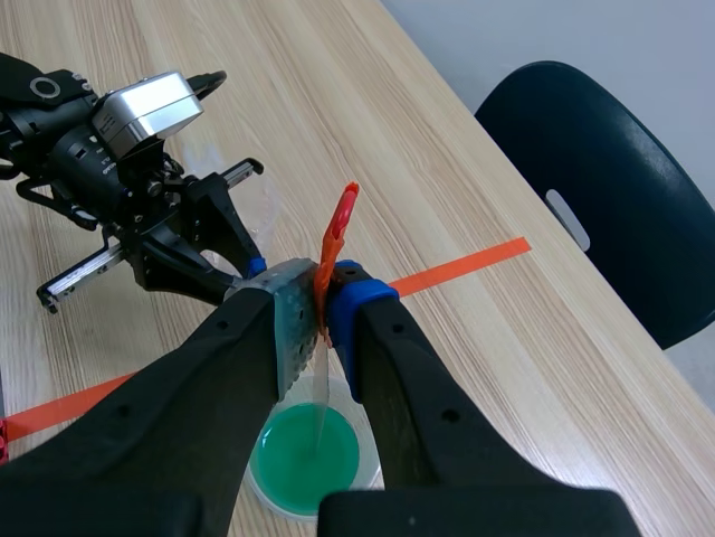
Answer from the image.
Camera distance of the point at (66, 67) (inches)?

Around 21.6 in.

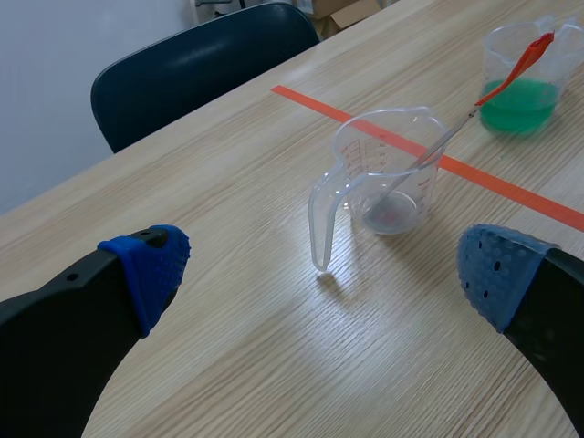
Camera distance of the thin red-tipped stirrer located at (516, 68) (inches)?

Around 7.4 in.

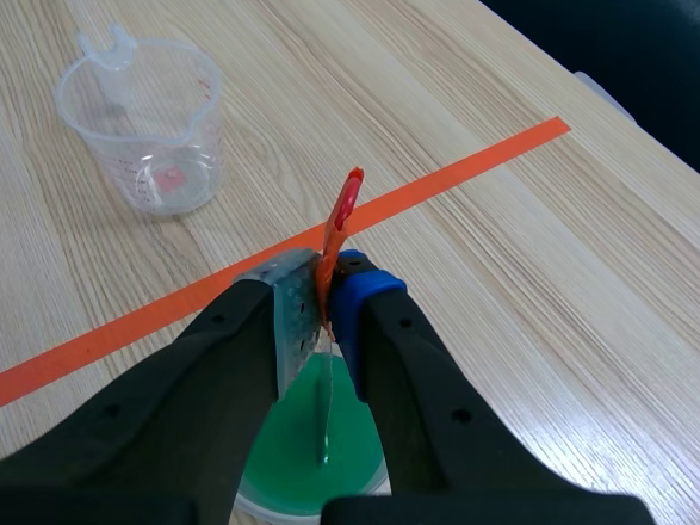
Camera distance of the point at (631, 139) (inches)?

Around 16.1 in.

